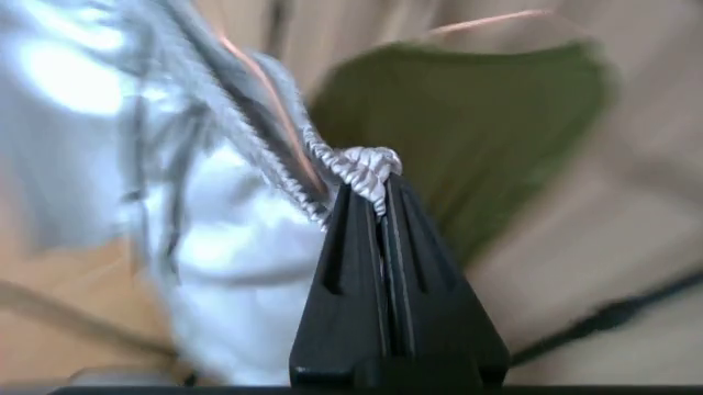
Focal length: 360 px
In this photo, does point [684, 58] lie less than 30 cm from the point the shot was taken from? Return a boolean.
false
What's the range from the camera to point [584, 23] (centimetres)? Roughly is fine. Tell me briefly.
Maybe 51 cm.
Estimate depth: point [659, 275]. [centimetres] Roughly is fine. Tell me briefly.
Roughly 66 cm from the viewpoint.
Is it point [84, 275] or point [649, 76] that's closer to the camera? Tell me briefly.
point [649, 76]
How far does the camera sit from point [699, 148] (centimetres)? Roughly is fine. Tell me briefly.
Around 51 cm.
